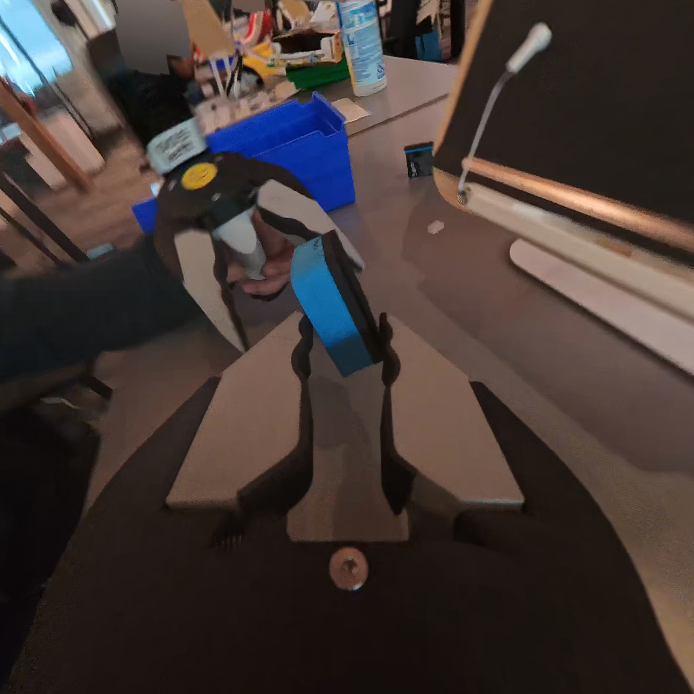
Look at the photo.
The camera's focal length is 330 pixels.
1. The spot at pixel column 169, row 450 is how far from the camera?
2.9 in.
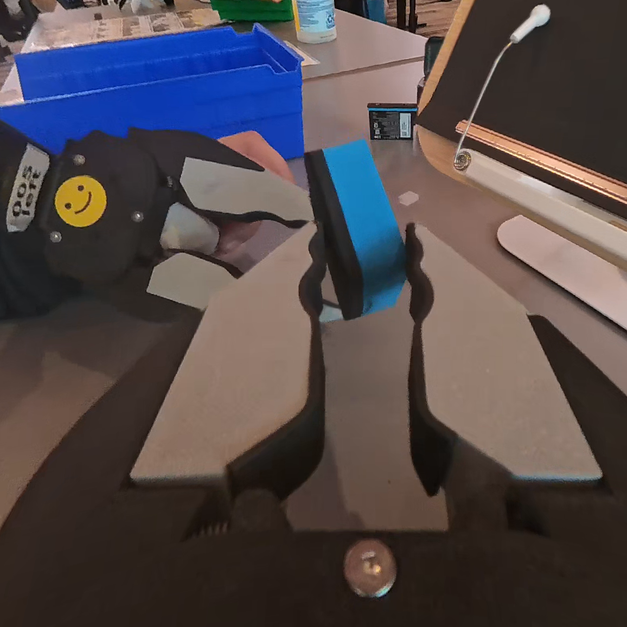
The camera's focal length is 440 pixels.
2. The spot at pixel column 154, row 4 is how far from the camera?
53.2 in.
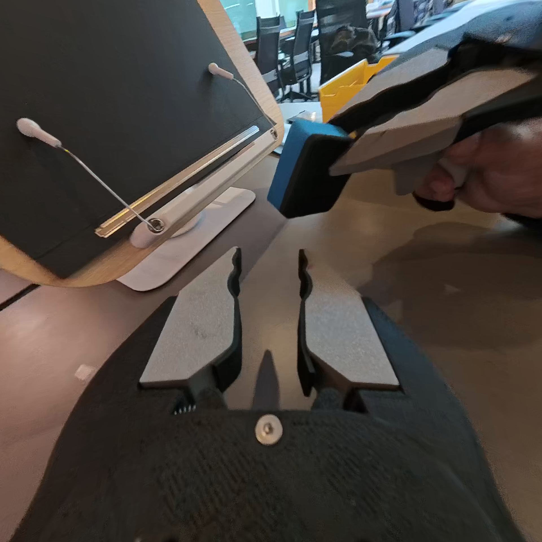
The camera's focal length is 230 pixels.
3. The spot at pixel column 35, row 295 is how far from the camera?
11.3 in.
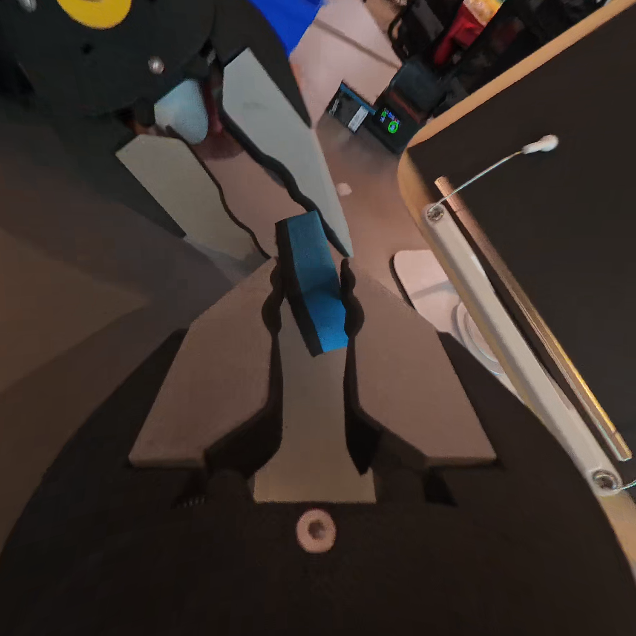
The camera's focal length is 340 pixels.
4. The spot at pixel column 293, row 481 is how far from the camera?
8.0 in.
